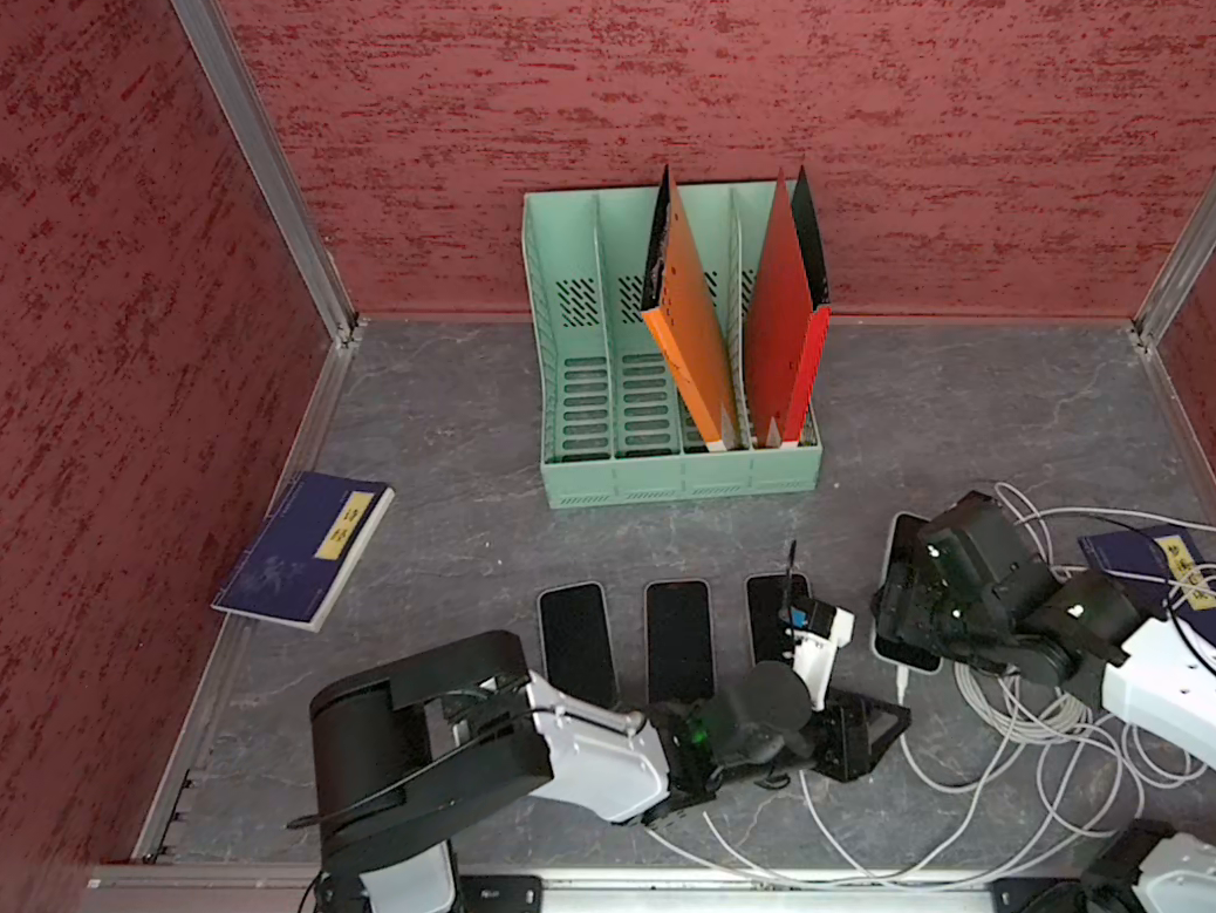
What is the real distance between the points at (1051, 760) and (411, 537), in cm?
74.0
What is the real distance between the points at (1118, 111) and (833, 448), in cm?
53.0
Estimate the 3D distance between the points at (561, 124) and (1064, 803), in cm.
91.1
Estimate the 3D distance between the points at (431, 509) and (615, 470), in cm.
24.3
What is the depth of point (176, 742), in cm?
90.6
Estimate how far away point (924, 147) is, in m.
1.04
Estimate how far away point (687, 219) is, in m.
1.03
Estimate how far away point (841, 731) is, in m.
0.71
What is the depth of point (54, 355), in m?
0.73
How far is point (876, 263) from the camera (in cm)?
119.6
